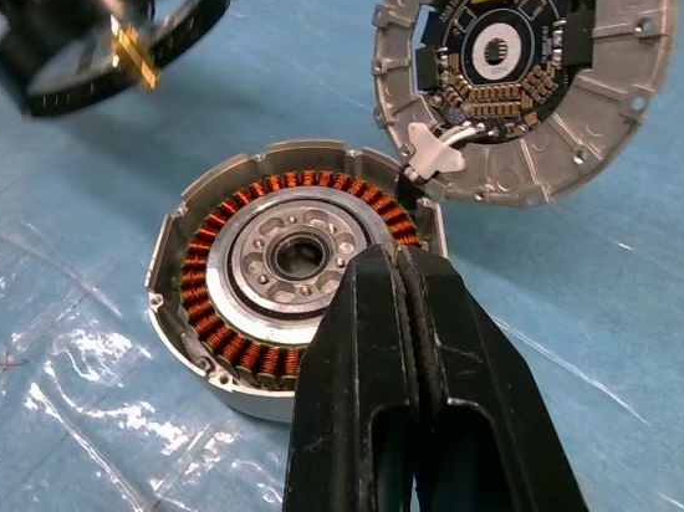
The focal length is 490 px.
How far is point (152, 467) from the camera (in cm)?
15.5
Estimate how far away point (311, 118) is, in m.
0.247
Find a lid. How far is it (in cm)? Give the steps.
Pixel: (531, 71)
Endpoints: (373, 60), (669, 60)
Size in pixels = 669 - 373 = 296 px
Actual size ~ 9.0 cm
Distance from the camera = focal length * actual size / size in pixels = 490 * 9.0 / 296 = 14.9 cm
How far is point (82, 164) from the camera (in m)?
0.240
